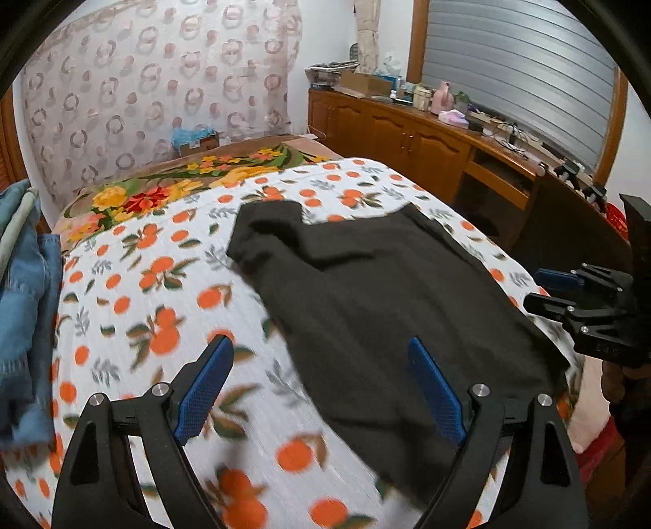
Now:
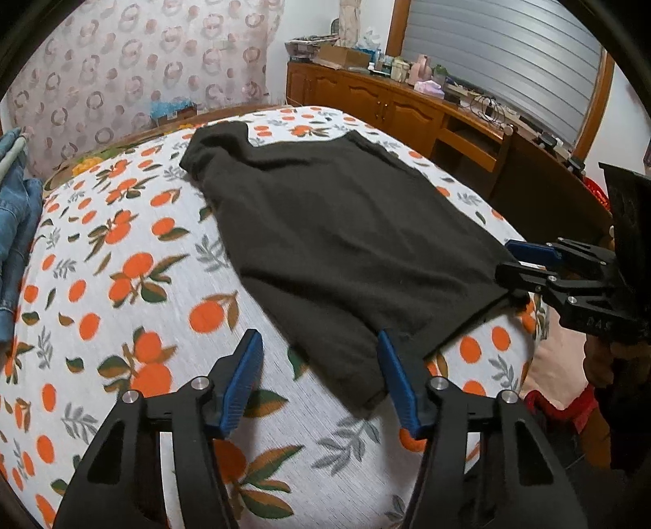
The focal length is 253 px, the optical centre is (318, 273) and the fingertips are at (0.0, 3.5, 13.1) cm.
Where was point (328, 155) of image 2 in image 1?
[389, 241]
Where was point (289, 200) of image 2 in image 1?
[364, 319]
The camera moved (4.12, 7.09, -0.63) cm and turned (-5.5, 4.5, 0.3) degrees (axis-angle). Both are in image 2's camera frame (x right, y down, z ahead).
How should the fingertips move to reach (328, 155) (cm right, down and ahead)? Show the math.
Match in image 1: (389, 241)
Lens distortion: too large to triangulate
Depth by eye ~ 24.0 cm
Right of the camera ~ 1.0 cm
Down from the camera ~ -12.2 cm
From the fingertips = (right, down, depth) - fingertips = (1.0, -12.2, 24.0) - (0.0, 3.5, 13.1) = (1.0, -15.7, 10.9) cm
If I closed now, would that point be between the fingertips? no
